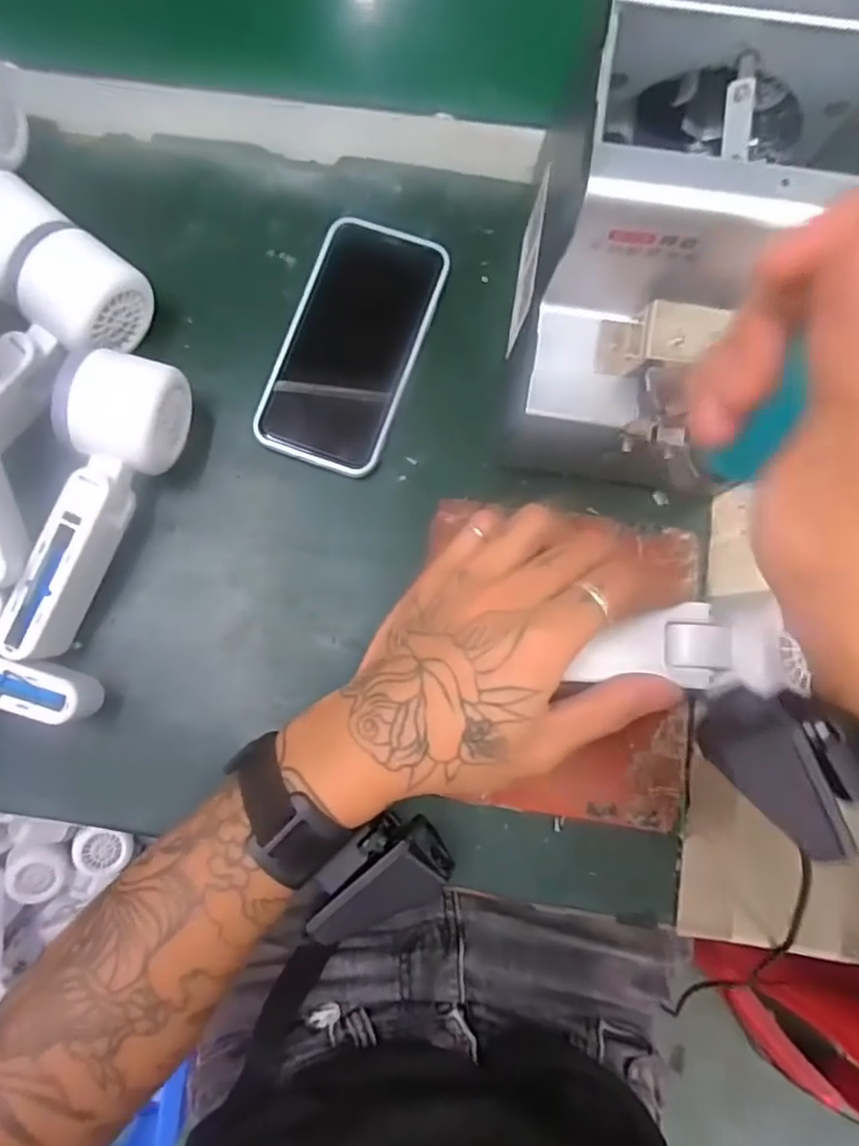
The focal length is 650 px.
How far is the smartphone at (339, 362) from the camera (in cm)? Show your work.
Edge pixels: (396, 229), (307, 463)
True size across the view ≈ 14.4 cm
Apparent size = √((396 - 307)² + (463 - 229)²) = 250 px
Depth = focal length · true size / apparent size = 650 · 14.4 / 250 = 37.4 cm
